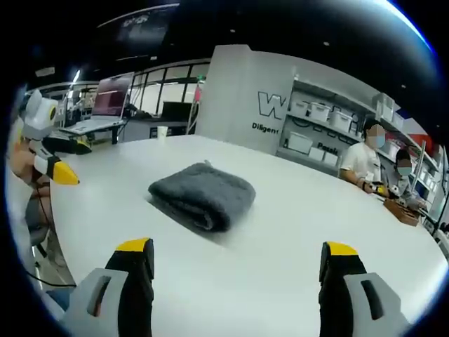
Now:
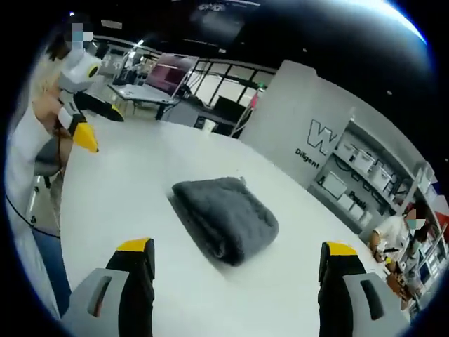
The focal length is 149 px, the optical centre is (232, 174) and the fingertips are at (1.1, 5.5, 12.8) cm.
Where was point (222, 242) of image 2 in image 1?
[206, 215]
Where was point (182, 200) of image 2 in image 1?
[160, 196]
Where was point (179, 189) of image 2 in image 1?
[154, 189]
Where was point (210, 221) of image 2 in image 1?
[189, 202]
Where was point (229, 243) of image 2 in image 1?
[213, 214]
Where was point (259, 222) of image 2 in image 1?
[234, 188]
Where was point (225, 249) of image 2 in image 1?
[212, 220]
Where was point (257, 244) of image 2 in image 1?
[239, 206]
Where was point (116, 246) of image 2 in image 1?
[115, 247]
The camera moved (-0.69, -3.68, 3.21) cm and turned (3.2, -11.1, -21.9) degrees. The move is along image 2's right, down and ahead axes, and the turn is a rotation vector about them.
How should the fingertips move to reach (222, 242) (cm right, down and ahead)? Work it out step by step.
Match in image 1: (206, 215)
Lens distortion: too large to triangulate
Estimated depth ≈ 20.8 cm
Right of the camera ≈ -1.4 cm
Down from the camera ≈ 10.2 cm
Offset = (right, down, depth) - fingertips = (-1.4, 10.2, 20.8) - (1.1, 5.5, 12.8) = (-2.5, 4.7, 8.0) cm
Between the fingers? no
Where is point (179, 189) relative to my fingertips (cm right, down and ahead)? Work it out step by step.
Match in image 1: (154, 189)
Lens distortion: too large to triangulate
Estimated depth ≈ 27.5 cm
Right of the camera ≈ -10.3 cm
Down from the camera ≈ 2.9 cm
Offset = (right, down, depth) - fingertips = (-10.3, 2.9, 27.5) - (1.1, 5.5, 12.8) = (-11.4, -2.6, 14.7) cm
Between the fingers? no
